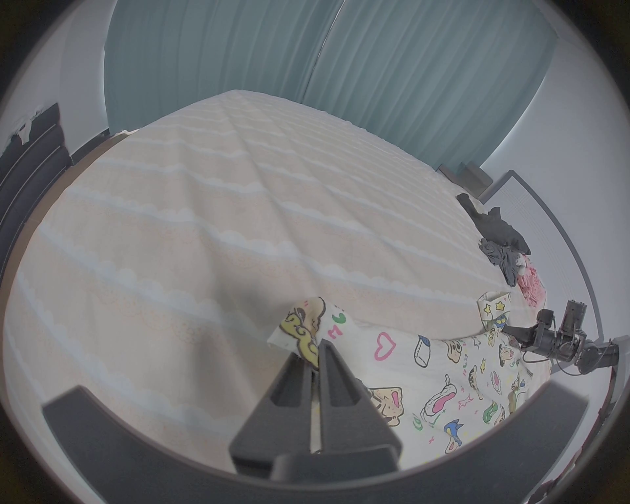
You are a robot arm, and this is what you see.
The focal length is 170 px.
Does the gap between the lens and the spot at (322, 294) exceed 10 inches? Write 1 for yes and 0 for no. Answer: 0
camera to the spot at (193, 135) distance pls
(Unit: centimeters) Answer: 23.8 centimeters
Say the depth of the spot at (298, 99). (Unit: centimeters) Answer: 84.0 centimeters
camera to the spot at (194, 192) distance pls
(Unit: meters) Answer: 0.163 meters
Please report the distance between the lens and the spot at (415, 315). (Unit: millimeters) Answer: 175 millimeters
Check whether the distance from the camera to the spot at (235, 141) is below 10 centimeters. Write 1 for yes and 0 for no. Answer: 0
